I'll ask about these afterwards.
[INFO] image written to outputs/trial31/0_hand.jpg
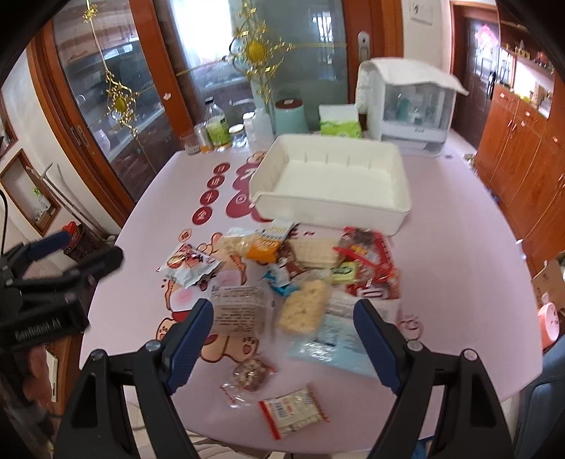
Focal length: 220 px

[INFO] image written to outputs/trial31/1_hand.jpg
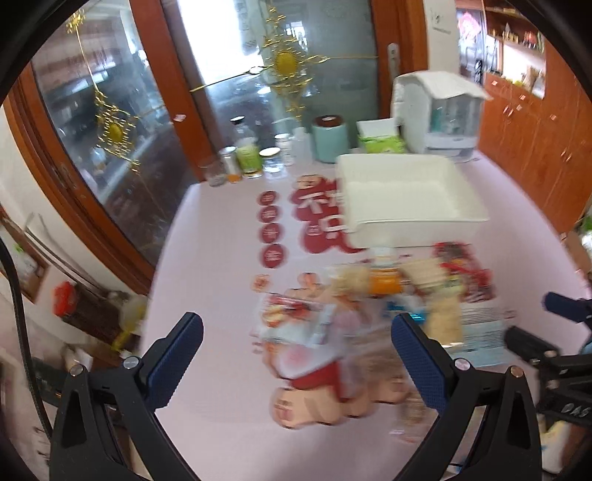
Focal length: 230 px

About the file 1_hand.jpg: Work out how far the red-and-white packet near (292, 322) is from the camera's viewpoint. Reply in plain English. The camera's distance to the red-and-white packet near (292, 322) comes out to 32.6 cm.
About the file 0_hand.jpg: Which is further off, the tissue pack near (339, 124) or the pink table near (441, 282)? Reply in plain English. In terms of distance to the camera, between the tissue pack near (339, 124) and the pink table near (441, 282) the larger belongs to the tissue pack.
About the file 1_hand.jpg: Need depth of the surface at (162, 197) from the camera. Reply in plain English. The camera is separated from the surface at (162, 197) by 80.4 cm.
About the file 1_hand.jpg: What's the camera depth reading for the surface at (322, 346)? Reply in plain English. From the lens, the surface at (322, 346) is about 32.9 cm away.
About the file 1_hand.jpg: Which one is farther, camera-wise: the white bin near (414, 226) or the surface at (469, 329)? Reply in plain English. Between the white bin near (414, 226) and the surface at (469, 329), the one lying at greater depth is the white bin near (414, 226).
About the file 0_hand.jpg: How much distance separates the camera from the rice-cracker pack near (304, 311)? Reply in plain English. The camera's distance to the rice-cracker pack near (304, 311) comes out to 28.7 cm.
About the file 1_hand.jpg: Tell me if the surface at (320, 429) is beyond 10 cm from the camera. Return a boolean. True
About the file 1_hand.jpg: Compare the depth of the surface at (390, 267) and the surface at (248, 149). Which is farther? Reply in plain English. Between the surface at (390, 267) and the surface at (248, 149), the greater distance from the camera belongs to the surface at (248, 149).
